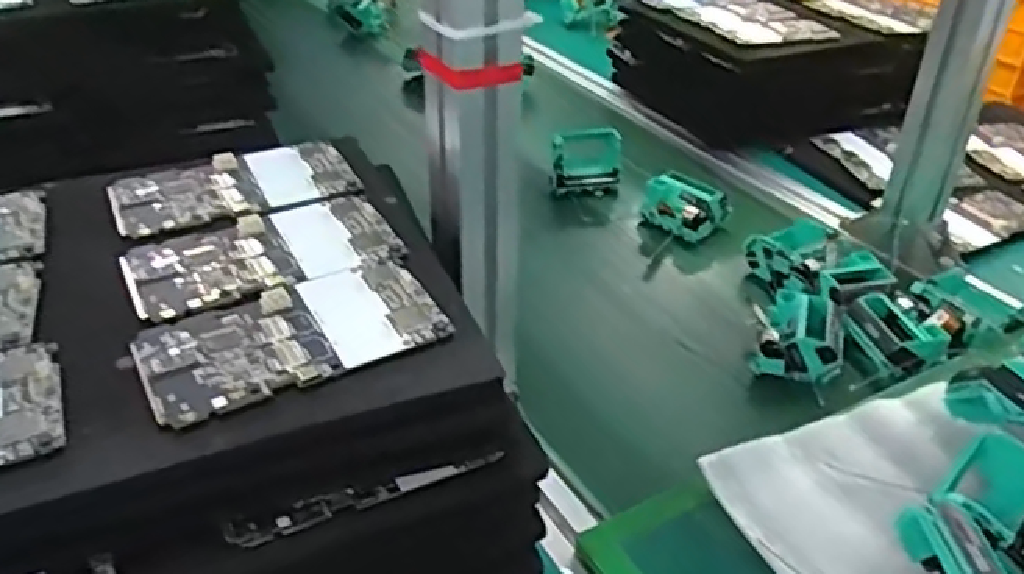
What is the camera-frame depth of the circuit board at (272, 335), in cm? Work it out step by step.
Opposite edges: (143, 390), (429, 295)
Actual size across the line of sight ≈ 13.6 cm
Size in the image = √((429 − 143)² + (390 − 295)²) = 301 px
Focal length ≈ 870 px
Depth = focal length × actual size / size in the image = 870 × 13.6 / 301 = 39.3 cm
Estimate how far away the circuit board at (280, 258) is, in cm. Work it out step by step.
Opposite edges: (128, 291), (386, 222)
Actual size across the line of sight ≈ 13.5 cm
Size in the image = √((386 − 128)² + (291 − 222)²) = 267 px
Depth = focal length × actual size / size in the image = 870 × 13.5 / 267 = 44.0 cm
